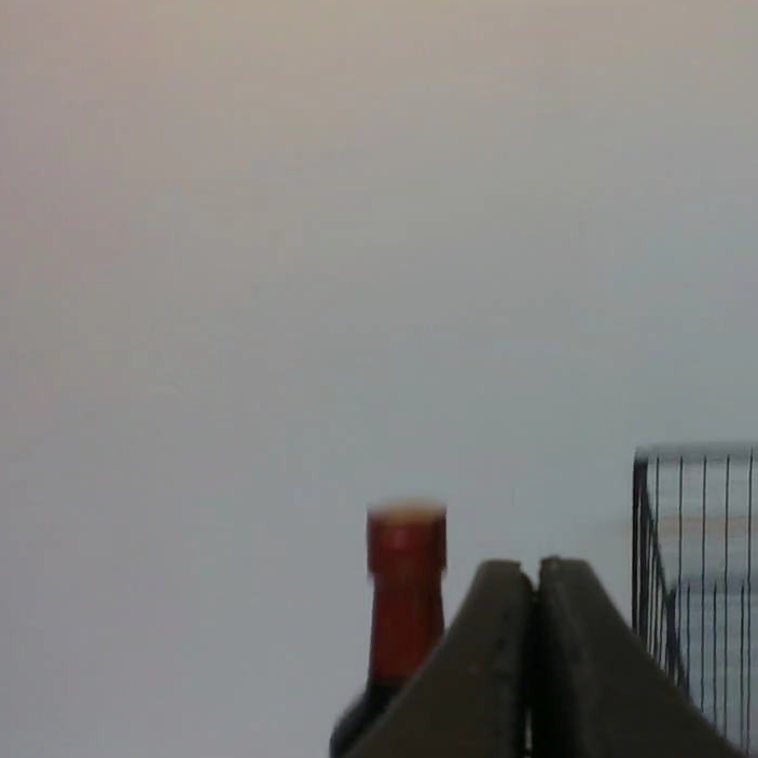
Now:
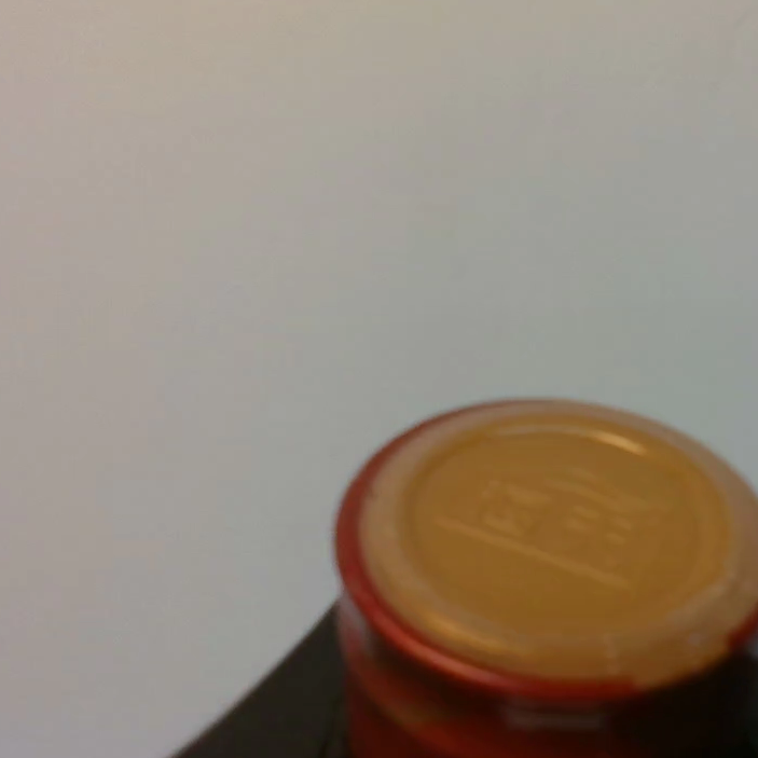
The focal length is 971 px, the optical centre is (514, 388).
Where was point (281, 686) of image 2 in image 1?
on the gripper
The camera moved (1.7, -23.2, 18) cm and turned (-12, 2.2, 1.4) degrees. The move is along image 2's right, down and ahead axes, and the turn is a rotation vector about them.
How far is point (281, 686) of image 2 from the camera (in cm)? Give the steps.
Match in image 1: it moves with the camera, so can't triangulate
Depth by eye: about 9.2 cm
